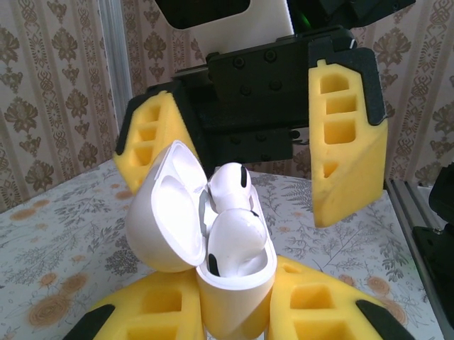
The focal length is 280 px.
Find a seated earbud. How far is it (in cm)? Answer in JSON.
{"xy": [237, 240], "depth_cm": 6.8}
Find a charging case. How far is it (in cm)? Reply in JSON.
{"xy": [171, 216], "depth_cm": 6.6}
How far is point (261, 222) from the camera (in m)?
0.072
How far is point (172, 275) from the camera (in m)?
0.074
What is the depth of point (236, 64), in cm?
13.9
